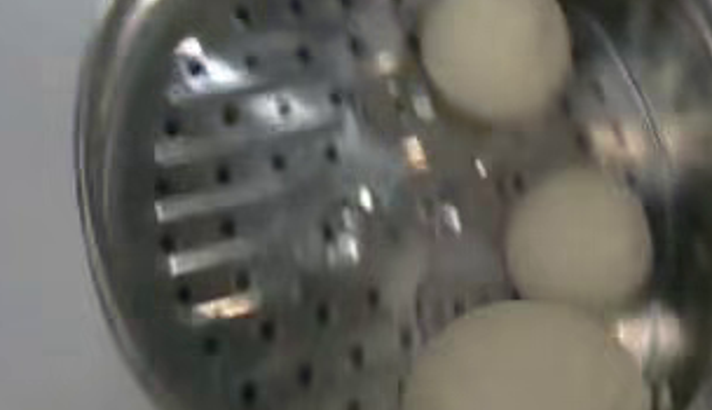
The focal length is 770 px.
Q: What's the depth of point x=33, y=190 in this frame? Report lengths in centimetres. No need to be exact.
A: It's 48 cm away.
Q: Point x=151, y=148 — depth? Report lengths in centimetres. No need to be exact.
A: The depth is 35 cm.
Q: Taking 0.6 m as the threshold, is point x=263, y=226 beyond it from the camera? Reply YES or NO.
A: NO.
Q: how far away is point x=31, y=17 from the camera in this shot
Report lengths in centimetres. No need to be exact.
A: Looks like 50 cm.
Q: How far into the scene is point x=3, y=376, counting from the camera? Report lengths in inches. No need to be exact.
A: 18 in or so.
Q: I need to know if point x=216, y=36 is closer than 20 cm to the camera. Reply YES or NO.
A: NO.
